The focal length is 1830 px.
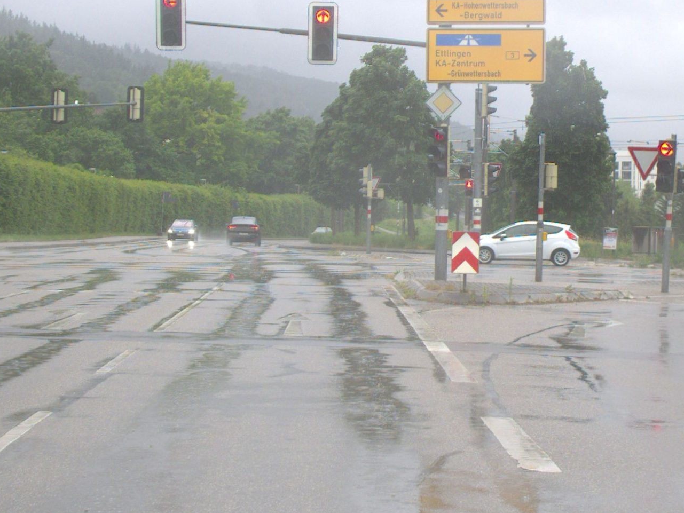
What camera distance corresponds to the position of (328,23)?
131 feet

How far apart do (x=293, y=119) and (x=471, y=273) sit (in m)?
8.65

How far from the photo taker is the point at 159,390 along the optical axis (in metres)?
15.5

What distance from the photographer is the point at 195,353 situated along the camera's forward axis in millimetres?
19345

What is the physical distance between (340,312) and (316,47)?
5819 millimetres

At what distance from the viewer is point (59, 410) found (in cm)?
1405

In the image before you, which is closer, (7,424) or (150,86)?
(7,424)

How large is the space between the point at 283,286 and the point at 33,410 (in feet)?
86.7

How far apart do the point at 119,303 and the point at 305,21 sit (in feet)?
43.1

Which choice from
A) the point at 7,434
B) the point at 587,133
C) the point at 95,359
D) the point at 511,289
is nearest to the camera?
the point at 7,434

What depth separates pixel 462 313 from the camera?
28313 mm

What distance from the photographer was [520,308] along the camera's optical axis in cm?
3107

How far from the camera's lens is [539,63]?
39.7 meters

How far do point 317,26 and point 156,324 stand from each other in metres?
17.7

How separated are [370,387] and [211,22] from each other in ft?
35.8

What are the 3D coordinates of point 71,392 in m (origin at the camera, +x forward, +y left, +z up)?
(15.37, 2.27, -1.13)

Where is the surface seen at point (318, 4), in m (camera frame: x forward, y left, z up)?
(40.07, 0.52, 5.49)

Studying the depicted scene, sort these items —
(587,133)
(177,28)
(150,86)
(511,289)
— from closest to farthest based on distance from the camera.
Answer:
(511,289) → (177,28) → (150,86) → (587,133)

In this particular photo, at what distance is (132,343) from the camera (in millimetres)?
20710

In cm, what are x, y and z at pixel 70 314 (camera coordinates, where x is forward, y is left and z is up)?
(2522, 373, -79)

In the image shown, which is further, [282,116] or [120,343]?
[282,116]

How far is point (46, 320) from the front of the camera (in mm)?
23995

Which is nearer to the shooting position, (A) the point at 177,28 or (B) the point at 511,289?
(B) the point at 511,289
